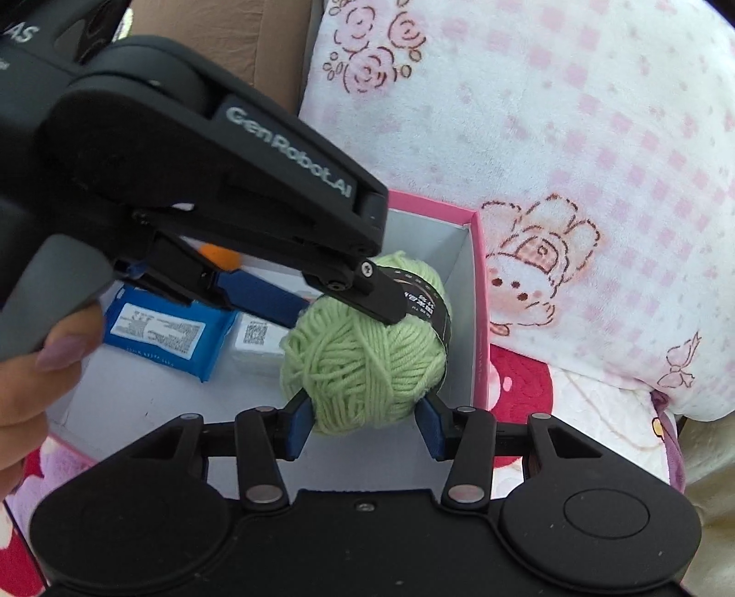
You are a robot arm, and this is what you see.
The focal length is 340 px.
> Is the camera more than 0.06 m away from the point at x=540, y=106?
Yep.
> Find the distance between the point at x=411, y=527 and the camera. Round it.
The camera is 0.05 m from the point at x=411, y=527.
> Guess how far the point at x=218, y=379 is from the lens. Round it.
It's 0.23 m away.
> Which is closest to the camera between the point at x=286, y=158 and the point at x=627, y=317?
The point at x=286, y=158 is closest.
> Find the depth of the point at x=208, y=127. Round it.
0.05 m from the camera.
> Find the depth of the point at x=189, y=436. Round it.
About 0.08 m.
> Determine the distance from the point at x=218, y=379 to the point at x=208, y=127. Round it.
Close to 0.21 m.
